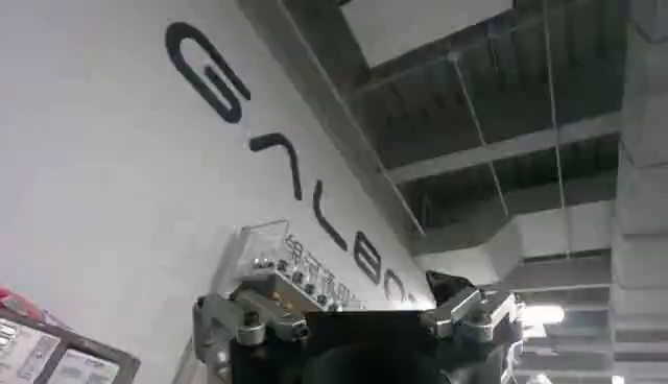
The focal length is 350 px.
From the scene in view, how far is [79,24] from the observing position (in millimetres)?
1207

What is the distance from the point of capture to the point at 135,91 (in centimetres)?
135.6

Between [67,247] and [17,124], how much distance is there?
391 millimetres

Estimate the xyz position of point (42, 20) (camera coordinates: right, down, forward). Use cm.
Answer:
(-95.5, -57.5, 110.6)

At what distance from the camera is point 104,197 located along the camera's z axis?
3.933ft

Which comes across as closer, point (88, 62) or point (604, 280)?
point (88, 62)

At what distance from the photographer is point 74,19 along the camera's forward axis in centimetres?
119.7

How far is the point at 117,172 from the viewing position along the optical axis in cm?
125.0

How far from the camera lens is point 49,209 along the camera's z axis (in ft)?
3.47

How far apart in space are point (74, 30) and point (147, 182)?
1.867 ft

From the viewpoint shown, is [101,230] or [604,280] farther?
[604,280]

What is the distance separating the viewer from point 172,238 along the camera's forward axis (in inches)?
56.37

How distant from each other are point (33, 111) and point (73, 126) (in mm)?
108

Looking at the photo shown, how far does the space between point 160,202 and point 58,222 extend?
36.9 centimetres

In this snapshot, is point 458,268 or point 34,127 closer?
point 34,127

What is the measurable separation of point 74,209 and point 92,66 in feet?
1.70

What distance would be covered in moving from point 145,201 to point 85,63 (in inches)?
20.71

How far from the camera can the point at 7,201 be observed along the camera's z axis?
97.3 cm

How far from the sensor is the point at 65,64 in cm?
114.7

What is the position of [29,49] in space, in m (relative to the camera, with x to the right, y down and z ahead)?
(-0.956, -0.462, 1.063)

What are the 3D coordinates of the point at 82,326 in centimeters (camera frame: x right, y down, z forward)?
(-81.2, 40.4, 108.7)
